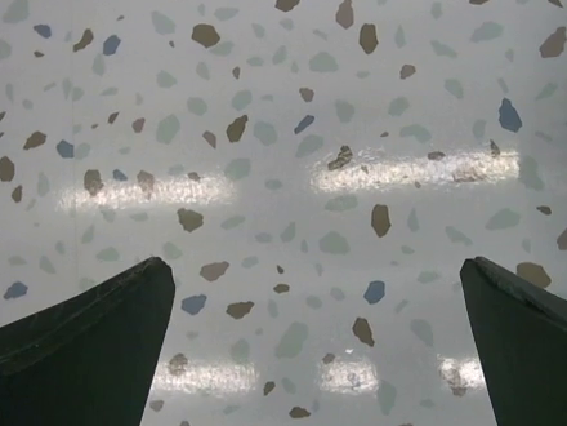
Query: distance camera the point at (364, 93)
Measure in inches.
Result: About 12.9 in
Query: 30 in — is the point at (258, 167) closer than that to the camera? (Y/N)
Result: Y
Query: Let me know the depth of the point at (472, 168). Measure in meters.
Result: About 0.310 m
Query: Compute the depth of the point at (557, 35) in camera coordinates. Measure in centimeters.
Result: About 30.2 cm
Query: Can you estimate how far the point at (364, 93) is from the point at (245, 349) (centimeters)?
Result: About 18.4 cm
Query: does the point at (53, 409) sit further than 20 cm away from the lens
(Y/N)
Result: N
